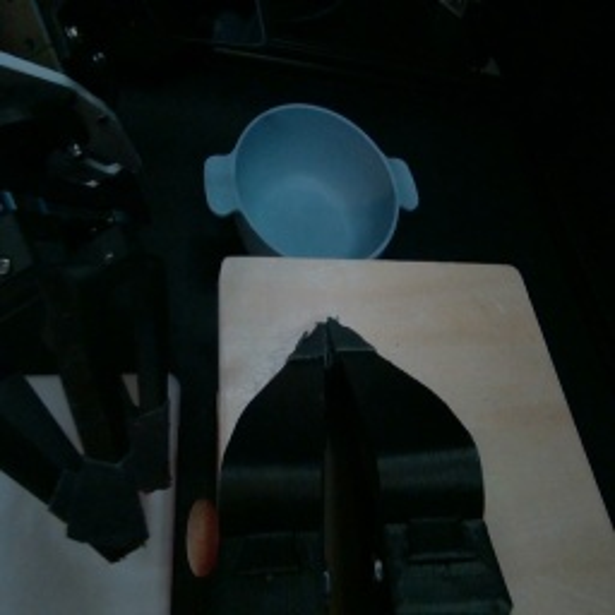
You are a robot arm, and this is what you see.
Operator: In three-dimensional space, how far apart are the spot at (x=390, y=383) and the spot at (x=301, y=455)?
Options: 2.2 centimetres | 3.3 centimetres | 1.4 centimetres
Robot: 3.3 centimetres
Operator: From where this photo was taken, how far away is the spot at (x=296, y=397)?
Options: 9.4 centimetres | 5.4 centimetres
Robot: 9.4 centimetres
Operator: Which of the spot at (x=390, y=383) or the spot at (x=306, y=568) is the shorter distance from the camera?
Options: the spot at (x=390, y=383) | the spot at (x=306, y=568)
Robot: the spot at (x=306, y=568)
Operator: I'd like the distance from the camera to the spot at (x=289, y=426).
Options: 4.8 centimetres | 25.0 centimetres | 14.5 centimetres | 8.4 centimetres
Robot: 8.4 centimetres
Operator: What is the direct line distance between the spot at (x=380, y=431) and the spot at (x=296, y=397)?
Options: 0.5 centimetres | 1.1 centimetres | 2.3 centimetres
Robot: 2.3 centimetres
Operator: how about the spot at (x=301, y=455), is it farther than 20 centimetres from the camera
Options: Yes | No
Robot: No
Operator: How long would a straight line from the spot at (x=306, y=568) to the spot at (x=289, y=426) be?
Options: 2.2 centimetres | 3.5 centimetres
Robot: 2.2 centimetres
